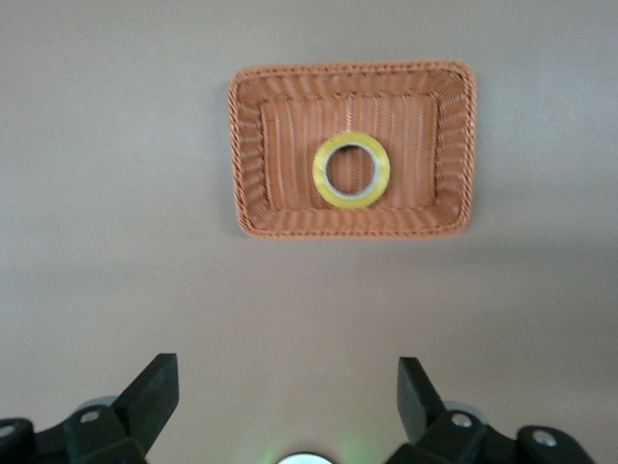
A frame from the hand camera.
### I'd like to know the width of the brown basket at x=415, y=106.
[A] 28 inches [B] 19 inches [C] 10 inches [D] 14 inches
C

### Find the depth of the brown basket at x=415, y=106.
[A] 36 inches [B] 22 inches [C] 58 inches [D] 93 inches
B

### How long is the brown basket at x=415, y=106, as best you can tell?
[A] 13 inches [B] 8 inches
A

